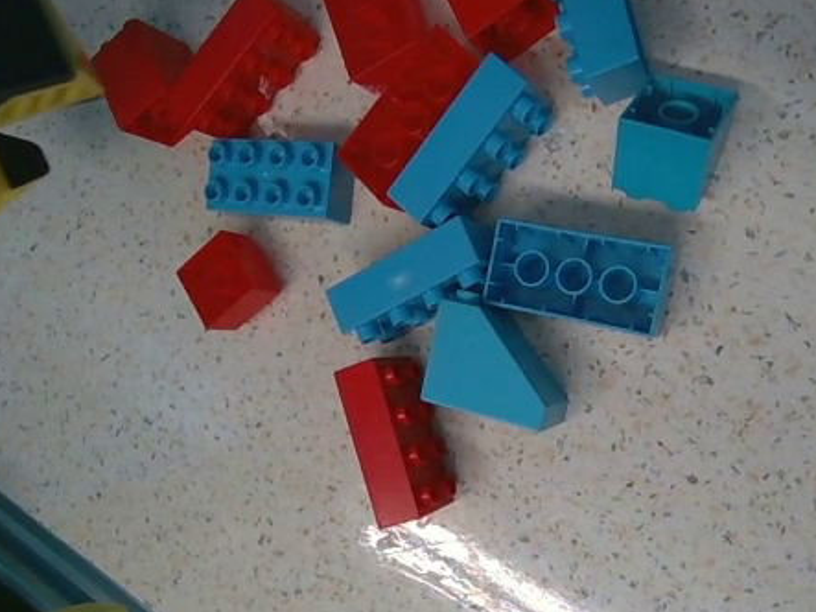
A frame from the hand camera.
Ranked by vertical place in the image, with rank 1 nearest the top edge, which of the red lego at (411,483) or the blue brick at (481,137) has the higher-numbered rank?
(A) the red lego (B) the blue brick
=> (A)
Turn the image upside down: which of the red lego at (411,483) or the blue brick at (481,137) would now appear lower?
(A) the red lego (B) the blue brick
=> (B)
